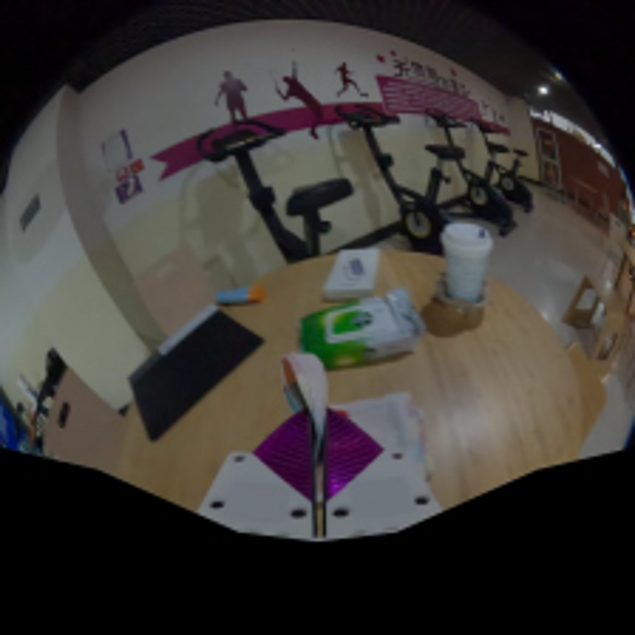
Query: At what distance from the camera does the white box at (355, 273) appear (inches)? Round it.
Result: 22
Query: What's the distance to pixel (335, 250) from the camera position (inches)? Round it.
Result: 94
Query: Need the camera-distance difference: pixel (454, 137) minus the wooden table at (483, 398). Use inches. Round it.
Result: 84
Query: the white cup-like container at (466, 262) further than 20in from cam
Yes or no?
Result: no
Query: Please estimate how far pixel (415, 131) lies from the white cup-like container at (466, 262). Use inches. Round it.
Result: 112
